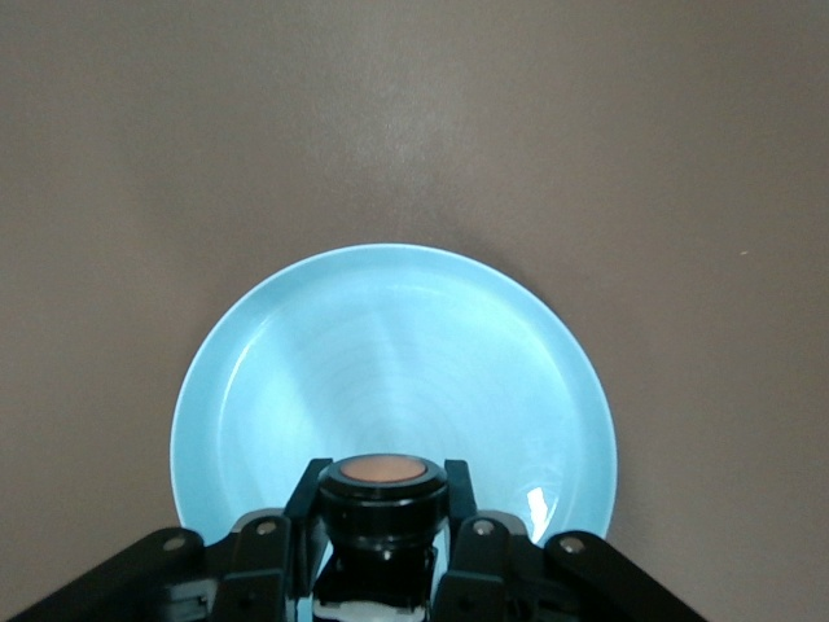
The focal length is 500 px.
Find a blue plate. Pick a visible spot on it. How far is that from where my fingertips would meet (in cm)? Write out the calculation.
Where the fingertips would meet: pixel (387, 506), depth ~ 16.4 cm
Blue plate: pixel (398, 349), depth ~ 21.9 cm
Forward = object depth - fingertip depth = 21.9 - 16.4 = 5.5 cm
Right of the fingertips ~ 0.1 cm
Down from the fingertips ~ -4.8 cm
Straight-line distance = sqrt(forward**2 + right**2 + down**2) = sqrt(5.5**2 + 0.1**2 + (-4.8)**2) = 7.3 cm
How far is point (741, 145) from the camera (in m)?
0.211
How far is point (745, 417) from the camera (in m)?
0.219
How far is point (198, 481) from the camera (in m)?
0.218
